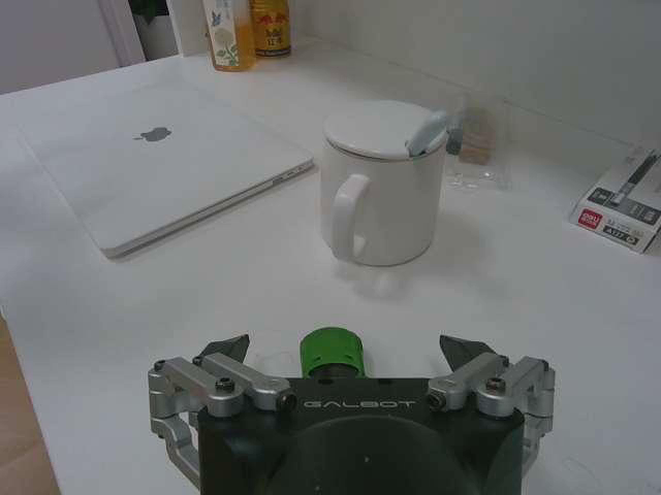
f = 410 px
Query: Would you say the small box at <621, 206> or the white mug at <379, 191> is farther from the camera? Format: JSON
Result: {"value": "small box"}
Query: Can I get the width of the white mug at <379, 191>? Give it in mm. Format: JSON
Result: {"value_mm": 85}
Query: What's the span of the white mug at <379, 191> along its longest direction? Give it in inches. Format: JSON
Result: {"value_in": 4.8}
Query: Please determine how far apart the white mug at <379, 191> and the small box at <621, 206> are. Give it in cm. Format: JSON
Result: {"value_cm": 21.4}
